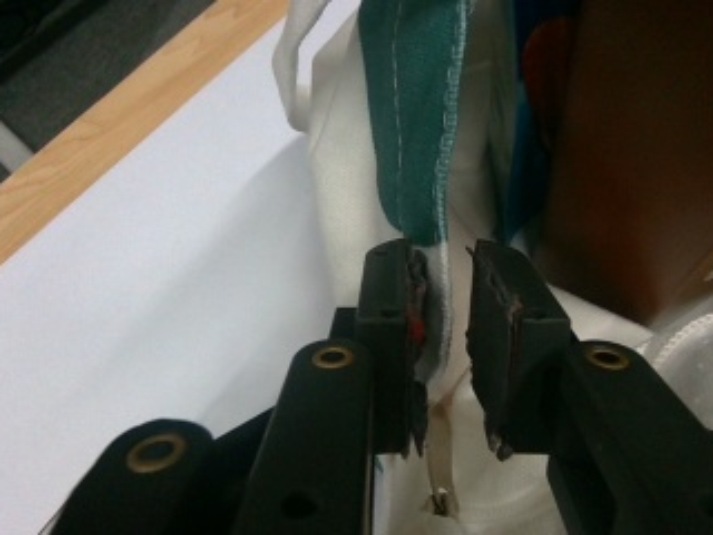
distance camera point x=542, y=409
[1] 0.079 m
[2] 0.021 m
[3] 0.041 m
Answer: [1] 0.079 m
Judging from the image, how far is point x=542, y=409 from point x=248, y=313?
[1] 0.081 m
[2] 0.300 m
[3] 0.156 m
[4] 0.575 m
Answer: [3] 0.156 m
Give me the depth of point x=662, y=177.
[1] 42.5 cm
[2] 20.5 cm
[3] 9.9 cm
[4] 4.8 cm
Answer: [3] 9.9 cm
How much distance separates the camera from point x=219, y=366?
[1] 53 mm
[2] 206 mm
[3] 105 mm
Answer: [2] 206 mm
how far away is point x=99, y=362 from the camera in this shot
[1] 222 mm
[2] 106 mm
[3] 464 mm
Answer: [1] 222 mm
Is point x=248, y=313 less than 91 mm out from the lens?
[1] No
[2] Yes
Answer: [1] No
